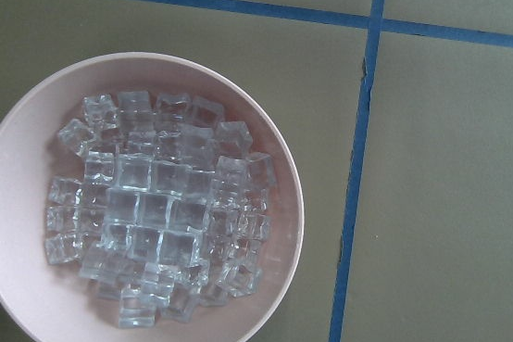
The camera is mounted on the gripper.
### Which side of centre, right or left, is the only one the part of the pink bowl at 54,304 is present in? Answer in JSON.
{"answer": "left"}

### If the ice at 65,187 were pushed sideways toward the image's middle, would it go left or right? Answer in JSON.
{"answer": "right"}

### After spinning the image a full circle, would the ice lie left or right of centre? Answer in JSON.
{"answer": "left"}

